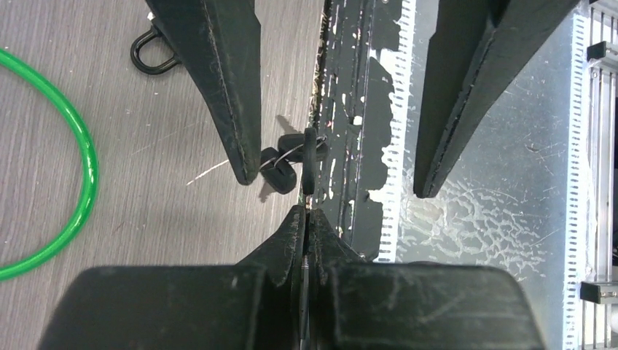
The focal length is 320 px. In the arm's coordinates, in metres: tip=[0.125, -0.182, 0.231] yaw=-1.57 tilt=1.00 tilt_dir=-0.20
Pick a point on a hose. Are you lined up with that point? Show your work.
Hose: pixel (30, 262)
Where the gripper would land if lowered vertically: (246, 210)
Offset right in the image: about -0.194 m
Offset up in the image: about -0.046 m
Image right, in the arm's axes = (cos(yaw), sin(yaw)) = (cos(-1.57), sin(-1.57)) = (0.001, -1.000)
Image up, in the arm's axes = (-sin(yaw), cos(yaw)) = (1.000, 0.001)
Move = offset right * image right + offset up * image up = -0.194 * (0.001, -1.000) + (-0.046) * (1.000, 0.001) = (-0.046, 0.194) m
New position = tip + move = (0.125, -0.182) + (-0.046, 0.194) = (0.079, 0.012) m
Length of the move = sqrt((-0.046)^2 + 0.194^2) = 0.199 m
Lined up (within 0.02 m)? 0.199 >= 0.02, so no
